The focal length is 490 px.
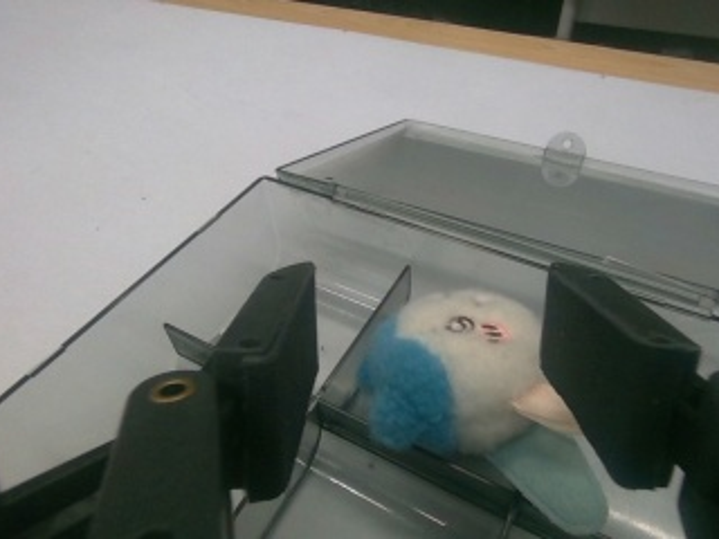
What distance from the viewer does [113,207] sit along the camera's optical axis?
24.8cm

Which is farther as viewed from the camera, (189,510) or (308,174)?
(308,174)

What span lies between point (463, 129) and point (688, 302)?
0.18 metres

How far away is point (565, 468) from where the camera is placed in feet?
0.36

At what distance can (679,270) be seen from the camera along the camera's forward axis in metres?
0.19

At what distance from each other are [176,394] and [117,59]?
15.48 inches

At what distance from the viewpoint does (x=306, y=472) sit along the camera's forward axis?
14.7 cm

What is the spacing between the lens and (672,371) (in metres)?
0.07

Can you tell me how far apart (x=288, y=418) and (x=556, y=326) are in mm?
51

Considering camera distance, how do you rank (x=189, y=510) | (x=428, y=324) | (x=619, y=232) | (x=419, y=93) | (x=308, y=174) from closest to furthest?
1. (x=189, y=510)
2. (x=428, y=324)
3. (x=619, y=232)
4. (x=308, y=174)
5. (x=419, y=93)

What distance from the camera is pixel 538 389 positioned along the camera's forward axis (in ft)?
0.38

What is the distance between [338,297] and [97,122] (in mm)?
220

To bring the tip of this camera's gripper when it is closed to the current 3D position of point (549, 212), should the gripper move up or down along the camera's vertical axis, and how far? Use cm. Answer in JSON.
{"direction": "up", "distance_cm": 3.5}

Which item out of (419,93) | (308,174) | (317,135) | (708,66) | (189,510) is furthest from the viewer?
(708,66)

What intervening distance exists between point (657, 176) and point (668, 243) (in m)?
0.05

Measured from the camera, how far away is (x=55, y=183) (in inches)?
10.44

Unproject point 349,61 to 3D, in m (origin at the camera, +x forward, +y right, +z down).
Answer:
(0.351, -0.007, -0.149)

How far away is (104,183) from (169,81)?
120mm

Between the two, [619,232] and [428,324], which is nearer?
[428,324]

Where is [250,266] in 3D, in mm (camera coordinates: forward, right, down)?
(189, -42, -1)

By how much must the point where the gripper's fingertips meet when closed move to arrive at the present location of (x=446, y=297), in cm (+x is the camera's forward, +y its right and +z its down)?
(3.1, 1.3, 0.0)

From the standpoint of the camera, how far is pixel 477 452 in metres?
0.12

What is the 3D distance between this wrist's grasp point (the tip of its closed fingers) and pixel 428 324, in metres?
0.02

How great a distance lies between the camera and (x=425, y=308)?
13.9cm

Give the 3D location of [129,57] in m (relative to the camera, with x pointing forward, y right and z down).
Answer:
(0.380, -0.177, -0.163)

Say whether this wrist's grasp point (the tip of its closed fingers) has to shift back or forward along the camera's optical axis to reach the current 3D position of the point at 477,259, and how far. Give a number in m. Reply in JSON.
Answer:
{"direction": "forward", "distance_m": 0.043}

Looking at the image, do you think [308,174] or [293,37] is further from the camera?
[293,37]
